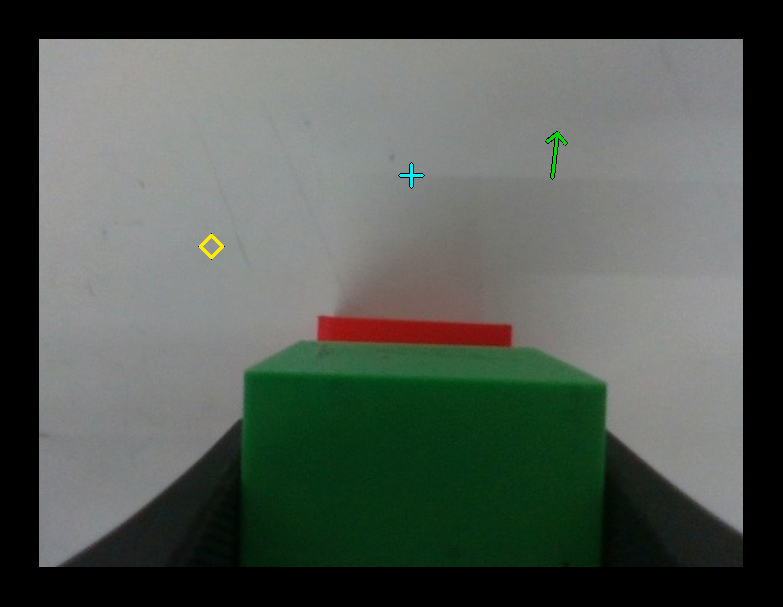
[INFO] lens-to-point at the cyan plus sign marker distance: 213 millimetres
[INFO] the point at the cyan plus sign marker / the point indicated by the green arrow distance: 49 millimetres
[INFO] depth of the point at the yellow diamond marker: 207 millimetres
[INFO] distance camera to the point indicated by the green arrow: 217 millimetres
